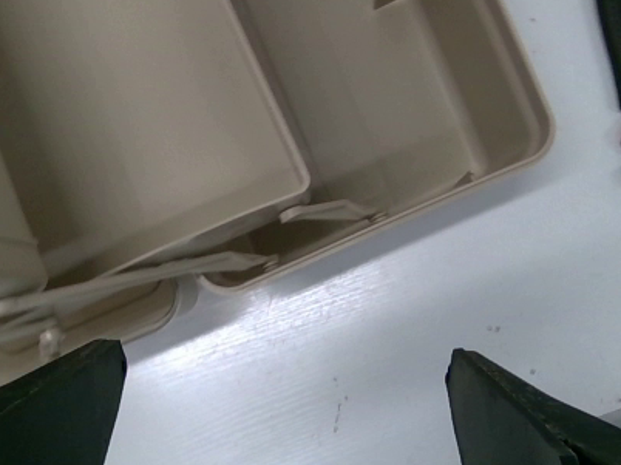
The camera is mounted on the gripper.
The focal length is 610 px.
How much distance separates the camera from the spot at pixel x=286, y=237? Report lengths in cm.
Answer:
I'd say 37.3cm.
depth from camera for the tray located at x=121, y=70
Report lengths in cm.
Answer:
About 32.8cm from the camera.
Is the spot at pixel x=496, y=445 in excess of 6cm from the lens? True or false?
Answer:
true
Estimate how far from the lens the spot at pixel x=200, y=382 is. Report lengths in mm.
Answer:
439mm.
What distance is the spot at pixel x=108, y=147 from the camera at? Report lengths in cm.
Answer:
Around 32.6cm.
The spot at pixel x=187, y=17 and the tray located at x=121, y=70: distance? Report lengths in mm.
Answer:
About 44mm, straight-line.
